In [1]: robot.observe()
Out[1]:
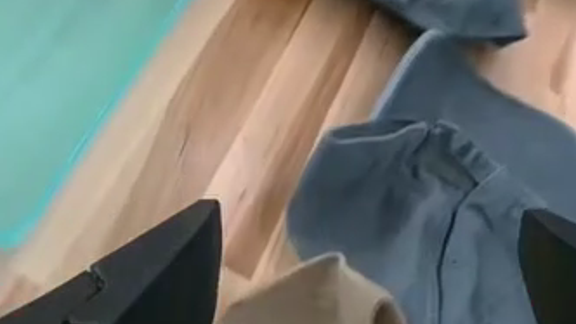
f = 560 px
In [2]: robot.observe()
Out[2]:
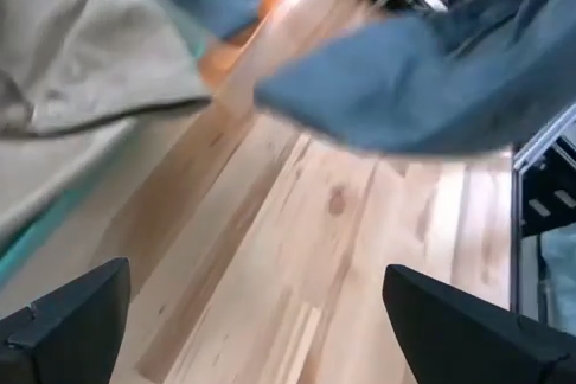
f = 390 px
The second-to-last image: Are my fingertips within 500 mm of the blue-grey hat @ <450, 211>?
yes

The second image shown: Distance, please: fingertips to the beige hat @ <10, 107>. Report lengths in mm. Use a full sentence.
Measured at the fingertips, my distance to the beige hat @ <10, 107> is 203 mm.

